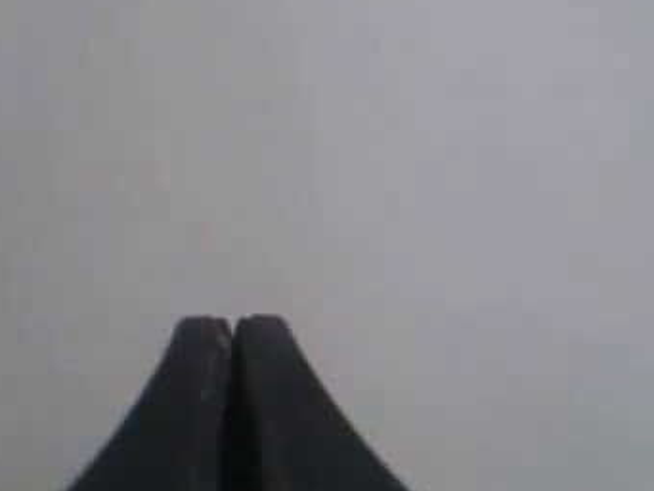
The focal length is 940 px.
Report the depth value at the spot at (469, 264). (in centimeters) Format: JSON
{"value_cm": 68.0}

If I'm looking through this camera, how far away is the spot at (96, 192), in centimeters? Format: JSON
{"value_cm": 71.9}

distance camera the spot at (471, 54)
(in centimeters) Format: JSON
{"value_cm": 63.9}

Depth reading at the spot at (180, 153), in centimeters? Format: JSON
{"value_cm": 69.8}

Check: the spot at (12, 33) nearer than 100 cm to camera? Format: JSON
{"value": true}

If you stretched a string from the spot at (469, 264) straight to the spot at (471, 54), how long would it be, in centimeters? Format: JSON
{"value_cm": 14.7}

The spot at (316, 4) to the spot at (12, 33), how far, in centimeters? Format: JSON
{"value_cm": 24.0}

